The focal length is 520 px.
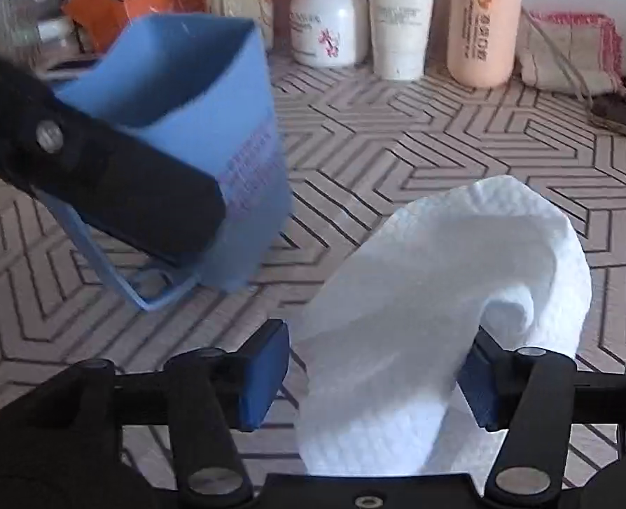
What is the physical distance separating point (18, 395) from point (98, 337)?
0.047m

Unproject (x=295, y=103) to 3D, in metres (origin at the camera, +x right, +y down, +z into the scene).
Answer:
(-0.016, -0.122, 0.412)

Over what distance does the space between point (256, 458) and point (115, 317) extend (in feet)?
0.333

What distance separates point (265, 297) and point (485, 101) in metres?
0.278

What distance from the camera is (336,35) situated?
1.475ft

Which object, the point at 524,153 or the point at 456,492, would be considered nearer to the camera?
the point at 456,492

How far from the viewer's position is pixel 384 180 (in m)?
0.315

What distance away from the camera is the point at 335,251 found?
0.865 feet

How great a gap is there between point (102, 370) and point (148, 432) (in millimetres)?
103

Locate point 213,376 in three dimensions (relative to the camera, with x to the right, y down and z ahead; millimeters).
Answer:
(-20, 24, 100)

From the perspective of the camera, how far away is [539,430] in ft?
0.227

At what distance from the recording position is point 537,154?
33.7cm

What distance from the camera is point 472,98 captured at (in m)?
0.416

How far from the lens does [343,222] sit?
282mm

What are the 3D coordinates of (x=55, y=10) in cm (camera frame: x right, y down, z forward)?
(-32.5, -28.9, 53.5)

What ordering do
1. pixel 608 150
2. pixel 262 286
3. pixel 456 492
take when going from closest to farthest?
pixel 456 492
pixel 262 286
pixel 608 150

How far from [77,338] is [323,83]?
314 mm

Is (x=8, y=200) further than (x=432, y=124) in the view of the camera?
No

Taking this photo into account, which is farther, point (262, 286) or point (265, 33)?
point (265, 33)

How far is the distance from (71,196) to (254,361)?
50 millimetres

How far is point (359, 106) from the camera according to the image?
403mm

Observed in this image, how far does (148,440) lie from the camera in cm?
18.0

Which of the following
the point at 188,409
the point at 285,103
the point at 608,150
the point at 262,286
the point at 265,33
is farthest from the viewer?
the point at 265,33
